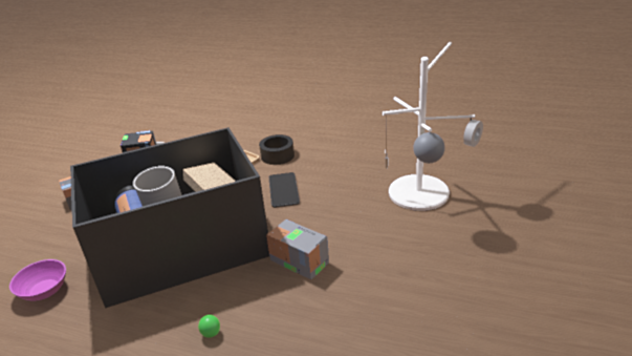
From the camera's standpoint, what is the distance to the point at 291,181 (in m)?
1.491

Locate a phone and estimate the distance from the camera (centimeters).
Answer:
(283, 190), 145.3 centimeters

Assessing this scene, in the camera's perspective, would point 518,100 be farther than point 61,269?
Yes

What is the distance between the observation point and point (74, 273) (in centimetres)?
123.1

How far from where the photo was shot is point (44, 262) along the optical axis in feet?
3.981

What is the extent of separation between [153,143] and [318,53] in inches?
48.19

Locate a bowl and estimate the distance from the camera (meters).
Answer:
(39, 279), 1.208 meters

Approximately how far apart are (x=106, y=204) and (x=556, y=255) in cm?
105.0

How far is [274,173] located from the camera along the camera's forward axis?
154.6 cm

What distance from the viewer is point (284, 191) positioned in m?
1.448

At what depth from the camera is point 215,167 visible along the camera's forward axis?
1.305 m

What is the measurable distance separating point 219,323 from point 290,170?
0.613 m

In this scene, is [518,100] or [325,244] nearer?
[325,244]

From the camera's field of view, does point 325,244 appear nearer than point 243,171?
Yes

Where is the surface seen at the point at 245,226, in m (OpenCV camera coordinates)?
(-0.156, 0.106, 1.169)

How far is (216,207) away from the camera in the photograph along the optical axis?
43.92 inches

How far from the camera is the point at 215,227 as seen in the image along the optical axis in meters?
1.139

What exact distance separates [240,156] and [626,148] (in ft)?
3.577

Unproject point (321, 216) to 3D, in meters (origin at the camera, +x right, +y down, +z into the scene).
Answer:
(0.012, 0.099, 1.354)
